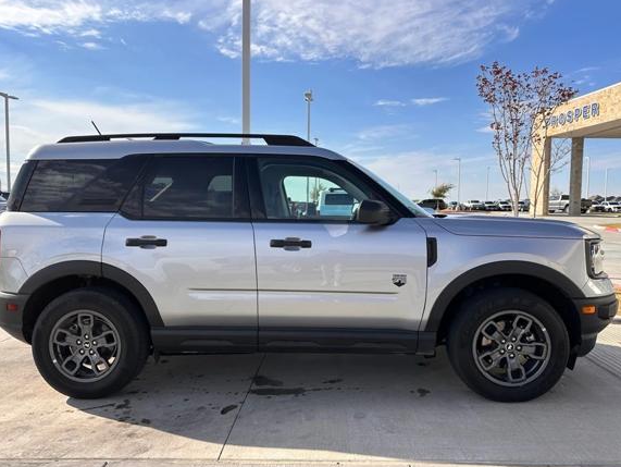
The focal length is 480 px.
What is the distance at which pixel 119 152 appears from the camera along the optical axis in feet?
12.4

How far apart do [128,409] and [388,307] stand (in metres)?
2.07

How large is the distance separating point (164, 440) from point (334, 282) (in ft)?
5.06

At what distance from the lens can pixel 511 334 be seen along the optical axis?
3601 millimetres

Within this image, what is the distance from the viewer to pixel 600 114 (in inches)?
1150

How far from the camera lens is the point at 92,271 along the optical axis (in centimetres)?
362

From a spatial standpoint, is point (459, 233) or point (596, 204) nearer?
point (459, 233)

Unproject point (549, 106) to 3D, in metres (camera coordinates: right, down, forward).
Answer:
(4.54, -2.41, 9.14)

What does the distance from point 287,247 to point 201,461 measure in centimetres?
149

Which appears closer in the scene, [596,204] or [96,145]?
[96,145]

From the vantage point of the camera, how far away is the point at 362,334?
356 centimetres

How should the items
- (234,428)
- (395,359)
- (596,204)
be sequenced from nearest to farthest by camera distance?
(234,428) → (395,359) → (596,204)

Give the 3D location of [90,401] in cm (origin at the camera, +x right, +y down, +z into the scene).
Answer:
(-171, 130, 374)

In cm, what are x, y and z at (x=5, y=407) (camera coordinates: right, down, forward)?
(-229, 131, 361)

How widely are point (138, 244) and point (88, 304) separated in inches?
23.7

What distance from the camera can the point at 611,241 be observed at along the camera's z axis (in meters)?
16.7

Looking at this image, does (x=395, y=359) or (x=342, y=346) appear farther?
(x=395, y=359)

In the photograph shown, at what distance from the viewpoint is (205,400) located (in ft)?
12.2

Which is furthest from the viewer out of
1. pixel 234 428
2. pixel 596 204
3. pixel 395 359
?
pixel 596 204

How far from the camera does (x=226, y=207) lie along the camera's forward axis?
12.1 ft

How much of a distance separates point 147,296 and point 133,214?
24.8 inches

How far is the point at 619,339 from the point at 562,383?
1.70 meters

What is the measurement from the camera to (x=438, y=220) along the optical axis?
3601mm
